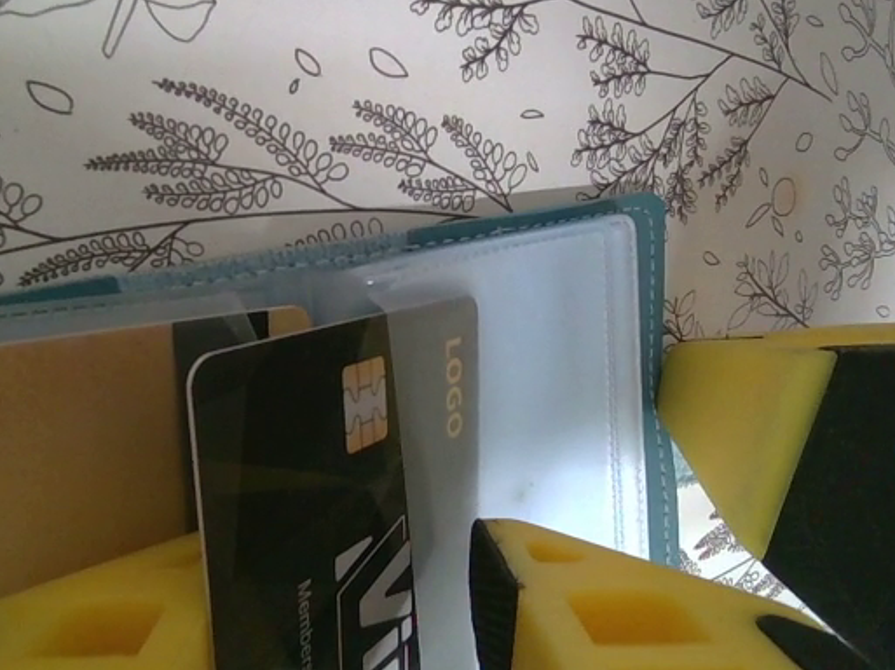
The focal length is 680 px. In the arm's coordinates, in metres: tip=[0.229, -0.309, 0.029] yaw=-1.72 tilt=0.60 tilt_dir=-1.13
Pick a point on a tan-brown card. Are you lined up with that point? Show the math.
Tan-brown card: at (0, 458)
Spot straight below the gripper: (368, 550)
Error right in the image ≈ -0.044 m
Error up in the image ≈ 0.022 m
Image right, in the arm's axes = (cos(yaw), sin(yaw)) = (cos(-1.72), sin(-1.72)) = (-0.149, -0.989)
Image up, in the arm's axes = (-sin(yaw), cos(yaw)) = (0.989, -0.149)
Move = error right × image right + error up × image up = -0.044 × (-0.149, -0.989) + 0.022 × (0.989, -0.149) = (0.028, 0.040) m
Goal = tip + move = (0.229, -0.309) + (0.028, 0.040) = (0.257, -0.269) m
Length of the move = √(0.028² + 0.040²) = 0.049 m
Lined up (within 0.02 m)? 0.049 ≥ 0.02, so no
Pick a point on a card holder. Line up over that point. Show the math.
Card holder: at (559, 335)
Spot straight below the gripper: (368, 550)
Error right in the image ≈ 0.045 m
Error up in the image ≈ 0.024 m
Image right, in the arm's axes = (cos(yaw), sin(yaw)) = (cos(-1.72), sin(-1.72)) = (-0.149, -0.989)
Image up, in the arm's axes = (-sin(yaw), cos(yaw)) = (0.989, -0.149)
Move = error right × image right + error up × image up = 0.045 × (-0.149, -0.989) + 0.024 × (0.989, -0.149) = (0.017, -0.048) m
Goal = tip + move = (0.229, -0.309) + (0.017, -0.048) = (0.246, -0.357) m
Length of the move = √(0.017² + (-0.048)²) = 0.051 m
Lined up already (within 0.02 m)? 0.051 ≥ 0.02, so no
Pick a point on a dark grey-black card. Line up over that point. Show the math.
Dark grey-black card: at (297, 475)
Spot straight below the gripper: (368, 550)
Error right in the image ≈ -0.016 m
Error up in the image ≈ 0.019 m
Image right, in the arm's axes = (cos(yaw), sin(yaw)) = (cos(-1.72), sin(-1.72)) = (-0.149, -0.989)
Image up, in the arm's axes = (-sin(yaw), cos(yaw)) = (0.989, -0.149)
Move = error right × image right + error up × image up = -0.016 × (-0.149, -0.989) + 0.019 × (0.989, -0.149) = (0.021, 0.013) m
Goal = tip + move = (0.229, -0.309) + (0.021, 0.013) = (0.250, -0.296) m
Length of the move = √(0.021² + 0.013²) = 0.025 m
Lined up already (within 0.02 m)? 0.025 ≥ 0.02, so no
